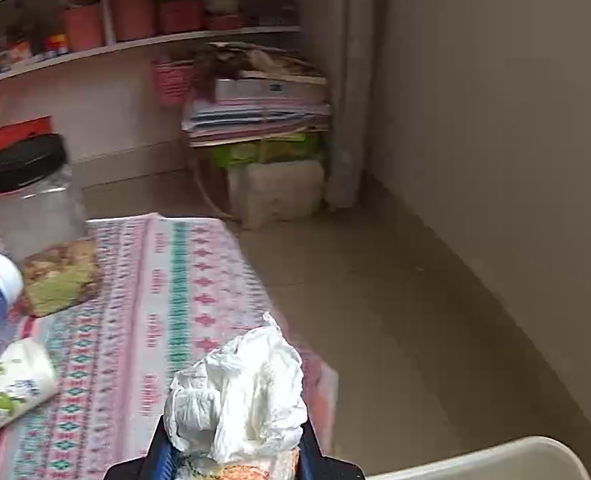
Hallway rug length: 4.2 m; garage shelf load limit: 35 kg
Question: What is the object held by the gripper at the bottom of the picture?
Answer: It is a crumpled white wad that resembles tissue or thin plastic.

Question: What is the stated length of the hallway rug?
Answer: The stated length of the hallway rug is 4.2 m.

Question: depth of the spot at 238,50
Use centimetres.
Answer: 90.3 cm

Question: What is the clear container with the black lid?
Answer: A jar.

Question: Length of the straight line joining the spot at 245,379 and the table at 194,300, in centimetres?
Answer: 32.0 cm

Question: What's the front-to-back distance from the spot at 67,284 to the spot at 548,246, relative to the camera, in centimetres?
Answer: 19.4 cm

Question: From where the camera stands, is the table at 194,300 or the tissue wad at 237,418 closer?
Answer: the tissue wad

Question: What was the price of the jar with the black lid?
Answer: The price of the jar cannot be determined from the photo.

